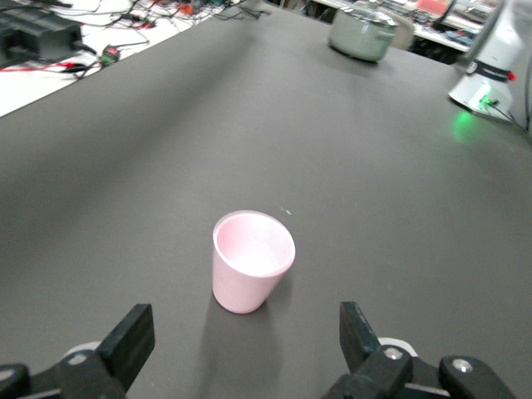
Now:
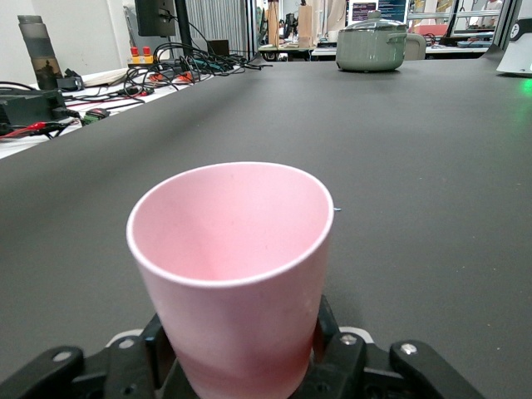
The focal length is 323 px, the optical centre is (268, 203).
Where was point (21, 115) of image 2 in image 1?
[48, 47]
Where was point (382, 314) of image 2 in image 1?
[294, 280]
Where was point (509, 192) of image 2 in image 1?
[386, 223]
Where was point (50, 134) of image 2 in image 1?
[76, 74]
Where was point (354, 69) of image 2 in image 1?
[341, 50]
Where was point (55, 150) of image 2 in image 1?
[86, 99]
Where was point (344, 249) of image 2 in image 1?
hidden
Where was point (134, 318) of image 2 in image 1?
[179, 260]
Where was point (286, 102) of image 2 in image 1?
[274, 86]
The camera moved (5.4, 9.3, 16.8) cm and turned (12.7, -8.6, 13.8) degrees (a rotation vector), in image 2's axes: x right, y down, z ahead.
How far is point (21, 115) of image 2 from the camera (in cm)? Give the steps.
Match in image 1: (48, 47)
Lens distortion: small
With the camera's turn undone = (48, 47) rotated by (-12.7, 8.6, -13.8) degrees = (105, 179)
Parallax in x = 105 − 21 = 84 px
Pixels from centre = 105 − 268 = -163 px
Depth = (focal length × move right − pixels from centre × move ahead) / parallax = (323 × 5.4 − (-163) × 16.8) / 84 = (1744.2 − (-2738.4)) / 84 = 4482.6 / 84 = 53.4 cm
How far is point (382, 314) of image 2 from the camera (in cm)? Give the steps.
Match in image 1: (294, 280)
Lens distortion: small
With the camera's turn undone = (294, 280) rotated by (-12.7, 8.6, -13.8) degrees = (377, 348)
Parallax in y = 348 − 314 = 34 px
Pixels from centre = 348 − 203 = 145 px
Depth = (focal length × move down − pixels from centre × move ahead) / parallax = (323 × 9.3 − 145 × 16.8) / 34 = (3003.9 − 2436) / 34 = 567.9 / 34 = 16.7 cm
